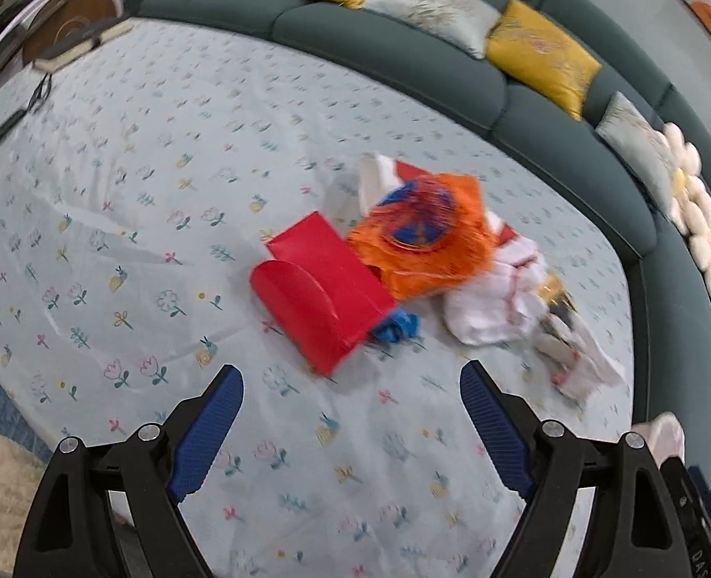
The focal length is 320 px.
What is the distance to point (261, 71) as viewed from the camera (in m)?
0.358

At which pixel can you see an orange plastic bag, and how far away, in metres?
(424, 240), 0.244 metres

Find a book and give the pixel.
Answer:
[80,45]

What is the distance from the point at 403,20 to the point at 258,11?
17.21 inches

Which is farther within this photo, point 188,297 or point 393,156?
point 393,156

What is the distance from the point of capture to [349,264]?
0.206 meters

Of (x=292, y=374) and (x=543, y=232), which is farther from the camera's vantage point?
(x=543, y=232)

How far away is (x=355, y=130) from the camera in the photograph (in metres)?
0.342

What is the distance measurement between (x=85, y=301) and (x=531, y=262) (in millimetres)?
373

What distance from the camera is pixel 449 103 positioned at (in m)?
0.697

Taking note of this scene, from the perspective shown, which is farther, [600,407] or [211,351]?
[600,407]

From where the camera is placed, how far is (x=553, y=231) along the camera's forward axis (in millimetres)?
370

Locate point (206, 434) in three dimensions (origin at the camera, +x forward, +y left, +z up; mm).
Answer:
(82, 45, -45)

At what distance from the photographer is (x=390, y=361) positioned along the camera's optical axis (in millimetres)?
231

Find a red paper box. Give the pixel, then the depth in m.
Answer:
(322,294), 0.195 m

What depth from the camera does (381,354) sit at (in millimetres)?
232

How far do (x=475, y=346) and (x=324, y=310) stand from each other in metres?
0.141

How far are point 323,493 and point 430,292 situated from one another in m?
0.168

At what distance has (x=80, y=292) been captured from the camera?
0.179 meters

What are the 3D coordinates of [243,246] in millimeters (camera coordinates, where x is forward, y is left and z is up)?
(239, 88, 33)

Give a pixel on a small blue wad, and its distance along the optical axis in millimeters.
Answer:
(398, 327), 226 millimeters
